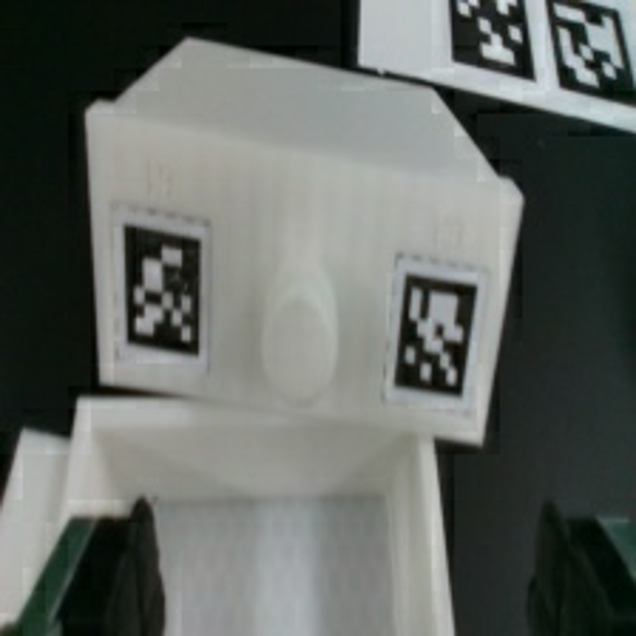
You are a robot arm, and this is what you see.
the rounded white knob seen at <302, 322>, width
(Unit: mm) Tell me briefly.
Just about 17 mm.
What's the camera depth reading for the rounded white knob seen at <302, 322>? (Unit: mm) Tell me briefly.
Somewhere near 103 mm.
